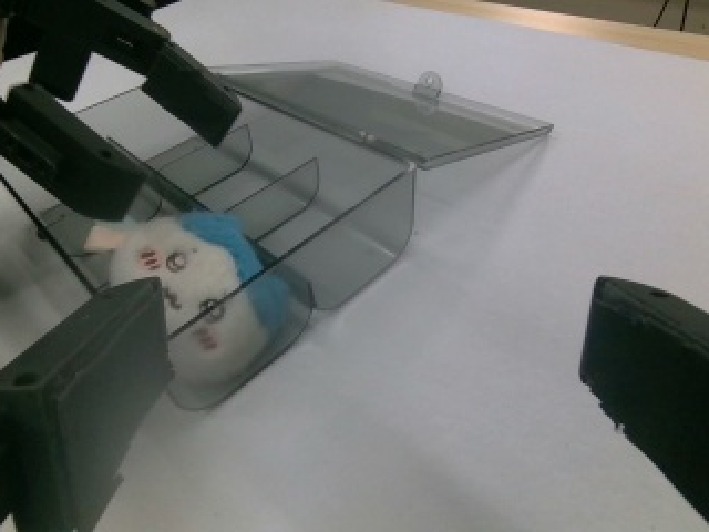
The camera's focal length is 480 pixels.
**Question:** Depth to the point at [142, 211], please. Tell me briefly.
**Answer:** The point at [142, 211] sits about 9.9 inches away.

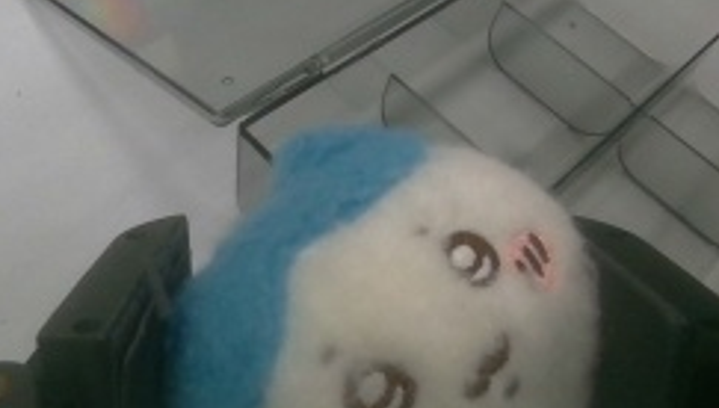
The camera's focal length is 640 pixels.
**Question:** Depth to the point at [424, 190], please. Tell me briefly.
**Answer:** The point at [424, 190] sits about 3.0 inches away.

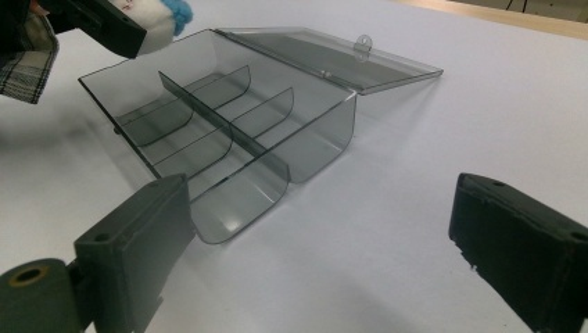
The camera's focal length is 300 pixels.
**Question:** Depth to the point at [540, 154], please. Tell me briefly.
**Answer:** The point at [540, 154] sits about 7.6 inches away.

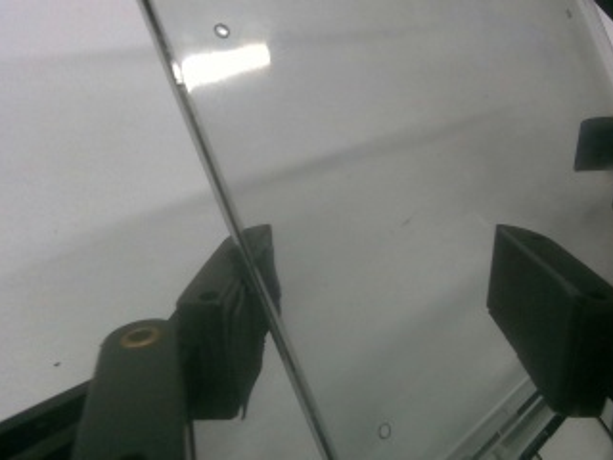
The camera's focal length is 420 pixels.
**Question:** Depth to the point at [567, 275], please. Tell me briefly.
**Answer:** The point at [567, 275] sits about 2.7 inches away.

